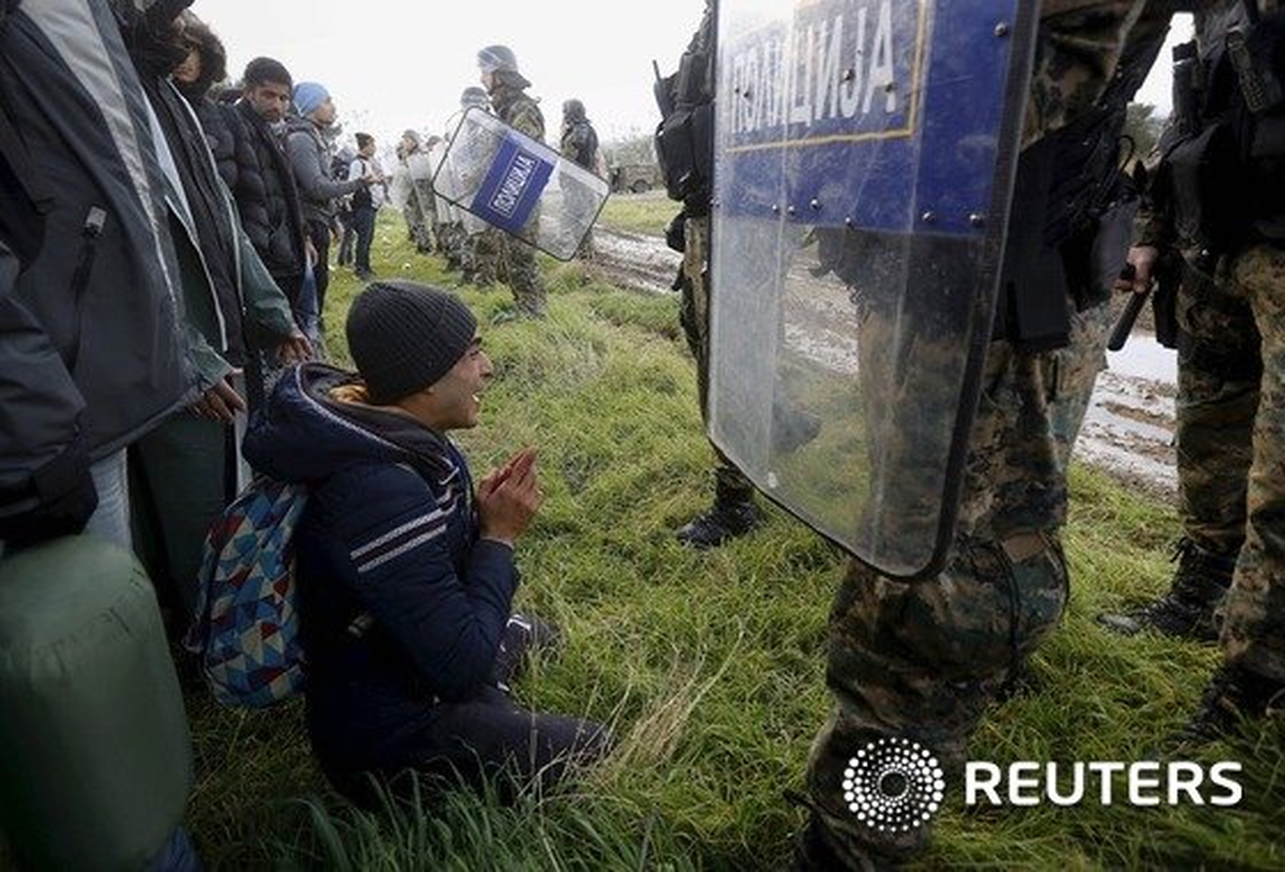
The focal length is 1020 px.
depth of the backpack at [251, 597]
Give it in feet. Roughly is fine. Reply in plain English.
Somewhere near 6 ft.
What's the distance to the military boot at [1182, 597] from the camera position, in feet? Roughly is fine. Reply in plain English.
I'd estimate 8 ft.
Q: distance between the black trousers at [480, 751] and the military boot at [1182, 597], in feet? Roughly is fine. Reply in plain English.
The distance is about 5 ft.
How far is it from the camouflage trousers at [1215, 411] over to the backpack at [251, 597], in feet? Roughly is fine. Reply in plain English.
Looks like 7 ft.
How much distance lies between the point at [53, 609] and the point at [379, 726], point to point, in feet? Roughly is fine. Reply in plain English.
The distance is about 2 ft.
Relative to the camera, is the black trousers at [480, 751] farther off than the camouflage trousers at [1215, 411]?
nope
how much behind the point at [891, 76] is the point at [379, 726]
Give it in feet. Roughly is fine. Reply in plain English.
2 ft farther.
